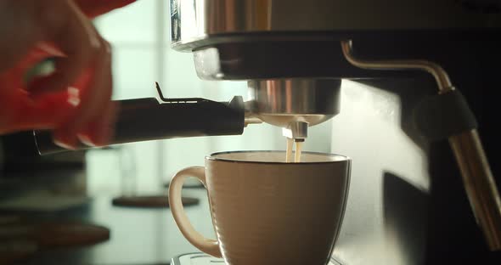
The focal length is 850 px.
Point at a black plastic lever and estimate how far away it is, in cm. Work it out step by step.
Pixel: (165, 121)
Edges: (36, 137), (243, 111)
Span in pixels = sqrt((243 - 36)**2 + (137 - 111)**2) = 209 px
Physical span ~ 12.9 cm
Distance = focal length * physical span / span in pixels = 850 * 12.9 / 209 = 52.5 cm
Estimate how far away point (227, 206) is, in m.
0.560
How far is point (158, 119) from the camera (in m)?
0.524
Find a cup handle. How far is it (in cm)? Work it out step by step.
Pixel: (182, 215)
Edges: (178, 171), (203, 251)
Span in pixels = sqrt((203 - 178)**2 + (251 - 171)**2) = 84 px
Physical span ~ 6.0 cm
Distance = focal length * physical span / span in pixels = 850 * 6.0 / 84 = 60.7 cm
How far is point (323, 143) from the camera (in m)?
0.687
